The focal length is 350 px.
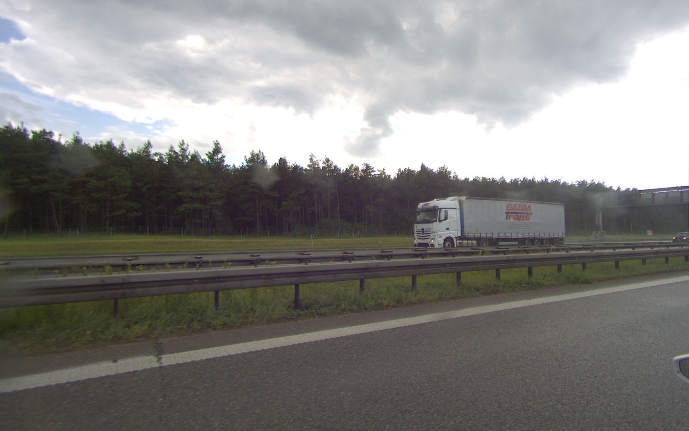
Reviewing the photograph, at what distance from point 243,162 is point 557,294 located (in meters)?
52.8

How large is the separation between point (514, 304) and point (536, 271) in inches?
127

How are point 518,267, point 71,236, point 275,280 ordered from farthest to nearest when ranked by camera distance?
point 71,236 > point 518,267 > point 275,280

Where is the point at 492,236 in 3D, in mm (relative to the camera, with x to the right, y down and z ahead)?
(11658, 1445, 28433)

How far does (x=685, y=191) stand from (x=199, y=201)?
73753mm

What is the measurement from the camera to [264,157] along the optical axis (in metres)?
55.2

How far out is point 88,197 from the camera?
4060 cm

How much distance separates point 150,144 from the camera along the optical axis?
53.0 meters

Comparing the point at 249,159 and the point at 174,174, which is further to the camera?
the point at 249,159

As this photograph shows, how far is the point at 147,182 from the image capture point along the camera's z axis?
155 ft

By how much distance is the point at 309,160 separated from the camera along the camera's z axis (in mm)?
54858

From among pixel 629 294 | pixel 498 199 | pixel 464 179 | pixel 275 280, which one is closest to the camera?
pixel 275 280

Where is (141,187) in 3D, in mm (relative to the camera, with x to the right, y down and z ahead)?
(-27088, -3871, 46470)

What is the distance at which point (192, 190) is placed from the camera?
149 ft

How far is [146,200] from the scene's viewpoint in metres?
47.1

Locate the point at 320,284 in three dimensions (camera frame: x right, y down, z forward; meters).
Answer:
(-0.56, 1.35, 7.44)

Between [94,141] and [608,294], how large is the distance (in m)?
59.8

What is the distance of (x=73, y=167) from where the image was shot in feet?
137

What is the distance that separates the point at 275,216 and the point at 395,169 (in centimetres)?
2340

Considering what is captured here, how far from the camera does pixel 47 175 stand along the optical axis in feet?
126

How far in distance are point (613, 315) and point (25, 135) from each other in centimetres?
6132

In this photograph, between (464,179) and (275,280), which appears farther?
(464,179)

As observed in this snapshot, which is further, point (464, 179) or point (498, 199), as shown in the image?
point (464, 179)
